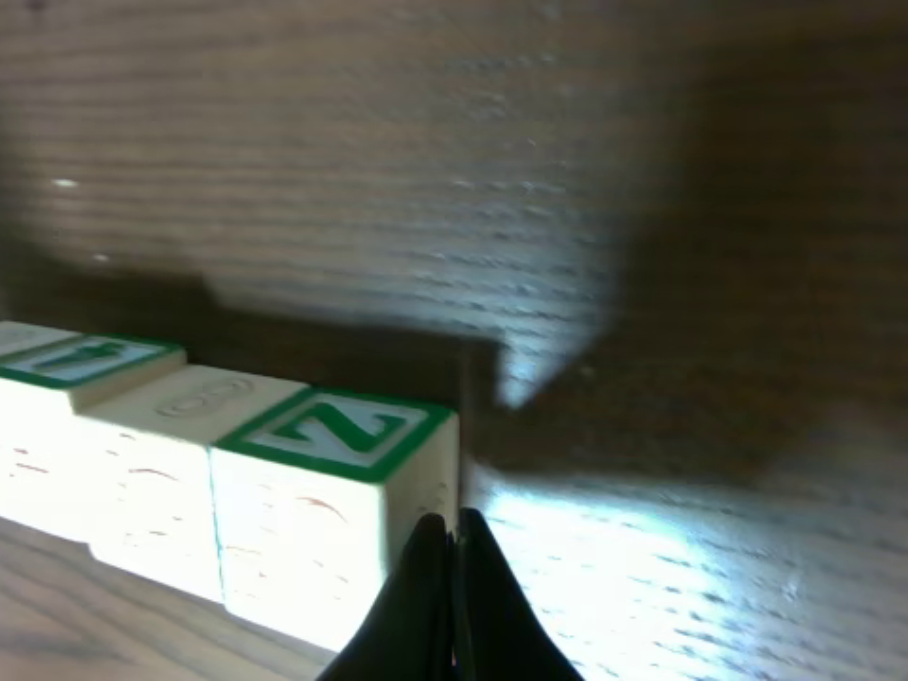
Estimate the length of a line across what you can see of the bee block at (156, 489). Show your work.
Real size ≈ 3.9 cm
Edge pixels: (126, 568), (205, 367)
Apparent size = √((205 − 126)² + (568 − 367)²) = 216 px
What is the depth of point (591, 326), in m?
0.095
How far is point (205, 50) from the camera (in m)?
0.110
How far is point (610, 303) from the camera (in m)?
0.093
